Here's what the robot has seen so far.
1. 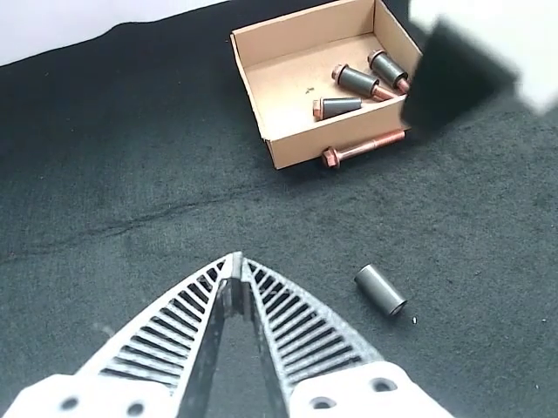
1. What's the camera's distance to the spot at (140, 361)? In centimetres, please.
The estimated depth of the spot at (140, 361) from the camera is 9 centimeters.
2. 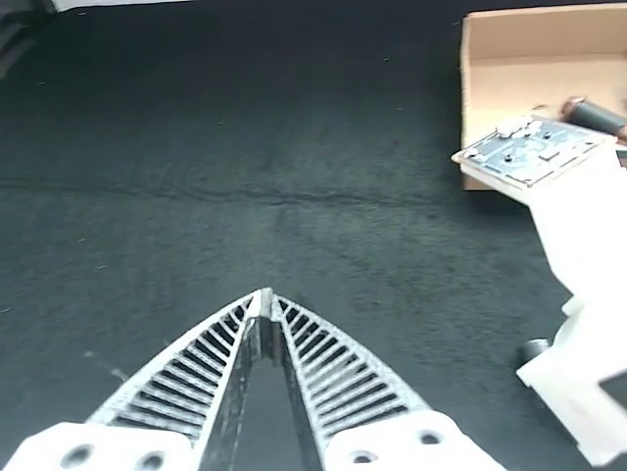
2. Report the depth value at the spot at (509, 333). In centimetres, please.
The spot at (509, 333) lies at roughly 27 centimeters from the camera.
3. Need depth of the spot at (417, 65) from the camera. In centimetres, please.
The spot at (417, 65) appears at a camera distance of 42 centimeters.
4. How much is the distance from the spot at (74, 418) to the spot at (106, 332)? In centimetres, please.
distance from the spot at (74, 418) to the spot at (106, 332) is roughly 6 centimeters
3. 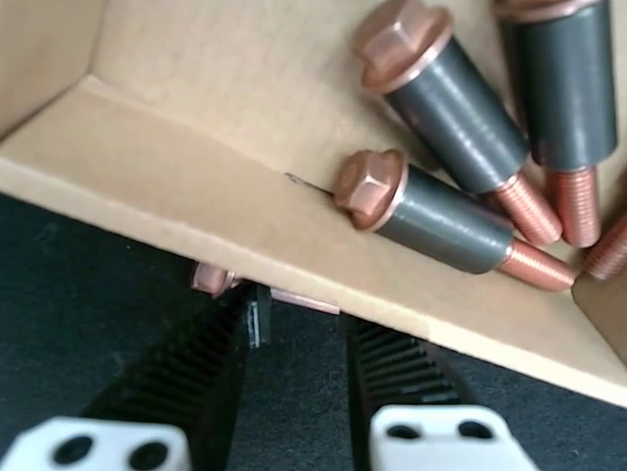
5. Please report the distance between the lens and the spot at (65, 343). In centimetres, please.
The camera's distance to the spot at (65, 343) comes out to 14 centimeters.
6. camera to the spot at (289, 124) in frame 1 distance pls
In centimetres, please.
The camera's distance to the spot at (289, 124) in frame 1 comes out to 42 centimeters.
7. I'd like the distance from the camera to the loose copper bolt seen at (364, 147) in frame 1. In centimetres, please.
The camera's distance to the loose copper bolt seen at (364, 147) in frame 1 comes out to 40 centimeters.
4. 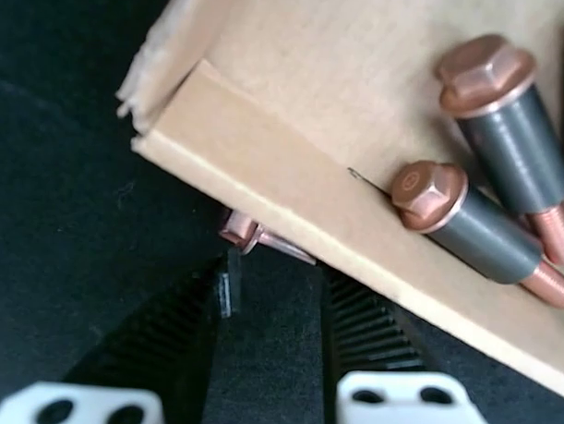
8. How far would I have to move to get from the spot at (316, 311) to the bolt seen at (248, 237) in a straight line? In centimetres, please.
In the real scene, the spot at (316, 311) and the bolt seen at (248, 237) are separated by 4 centimeters, point to point.
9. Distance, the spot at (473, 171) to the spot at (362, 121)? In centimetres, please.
The distance separating the spot at (473, 171) and the spot at (362, 121) is roughly 4 centimeters.
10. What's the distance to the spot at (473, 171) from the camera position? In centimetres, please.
The spot at (473, 171) is at a depth of 13 centimeters.
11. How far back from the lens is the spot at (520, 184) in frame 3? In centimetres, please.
The spot at (520, 184) in frame 3 has a depth from the camera of 12 centimeters.
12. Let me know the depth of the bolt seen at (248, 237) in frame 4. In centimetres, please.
The distance from the camera to the bolt seen at (248, 237) in frame 4 is 13 centimeters.
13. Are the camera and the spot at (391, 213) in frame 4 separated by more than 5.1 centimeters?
Yes.
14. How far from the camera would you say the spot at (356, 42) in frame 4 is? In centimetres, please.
The estimated depth of the spot at (356, 42) in frame 4 from the camera is 11 centimeters.
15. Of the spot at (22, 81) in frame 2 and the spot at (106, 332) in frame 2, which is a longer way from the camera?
Comparing the spot at (106, 332) in frame 2 and the spot at (22, 81) in frame 2, the more distant object is the spot at (22, 81) in frame 2.
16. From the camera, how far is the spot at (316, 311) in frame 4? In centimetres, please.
The picture puts the spot at (316, 311) in frame 4 at a depth of 15 centimeters.
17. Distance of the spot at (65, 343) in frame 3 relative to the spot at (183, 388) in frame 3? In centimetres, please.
Measured point to point, the spot at (183, 388) in frame 3 and the spot at (65, 343) in frame 3 are 8 centimeters apart.
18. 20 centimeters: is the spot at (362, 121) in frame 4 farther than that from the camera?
No.
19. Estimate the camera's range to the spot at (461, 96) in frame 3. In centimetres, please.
The spot at (461, 96) in frame 3 lies at roughly 10 centimeters from the camera.
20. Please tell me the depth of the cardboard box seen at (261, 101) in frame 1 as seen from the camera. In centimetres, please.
From the look of it, the cardboard box seen at (261, 101) in frame 1 is 45 centimeters from the camera.
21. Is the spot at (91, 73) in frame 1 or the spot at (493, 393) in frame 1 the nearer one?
Between the spot at (493, 393) in frame 1 and the spot at (91, 73) in frame 1, the nearer to the camera turns out to be the spot at (493, 393) in frame 1.
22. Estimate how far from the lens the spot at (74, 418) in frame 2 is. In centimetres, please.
Measured from the camera, the spot at (74, 418) in frame 2 is 29 centimeters away.
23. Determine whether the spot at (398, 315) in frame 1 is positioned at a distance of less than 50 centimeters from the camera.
Yes.
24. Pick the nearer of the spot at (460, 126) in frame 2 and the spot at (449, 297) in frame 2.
For the spot at (460, 126) in frame 2 versus the spot at (449, 297) in frame 2, closer to the camera is the spot at (449, 297) in frame 2.
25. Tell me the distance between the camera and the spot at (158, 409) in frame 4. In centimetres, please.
The camera sees the spot at (158, 409) in frame 4 at a depth of 7 centimeters.
